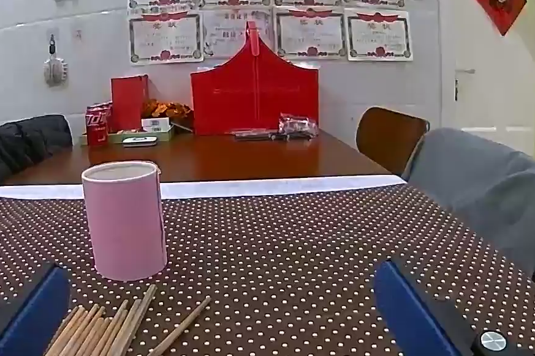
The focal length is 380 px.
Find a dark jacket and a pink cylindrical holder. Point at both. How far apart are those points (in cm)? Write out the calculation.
Dark jacket: at (13, 148), depth ≈ 92.1 cm
Pink cylindrical holder: at (122, 192), depth ≈ 35.0 cm
Gap in the image plane ≈ 48.1 cm
Depth gap = 92.1 - 35.0 = 57.1 cm
Distance = √(gap in the image plane² + depth gap²) = √(48.1² + 57.1²) = 74.7 cm
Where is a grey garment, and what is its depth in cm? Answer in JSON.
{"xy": [489, 184], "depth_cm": 50.7}
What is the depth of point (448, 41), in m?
1.332
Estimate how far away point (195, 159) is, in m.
0.884
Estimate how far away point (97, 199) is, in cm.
35.3
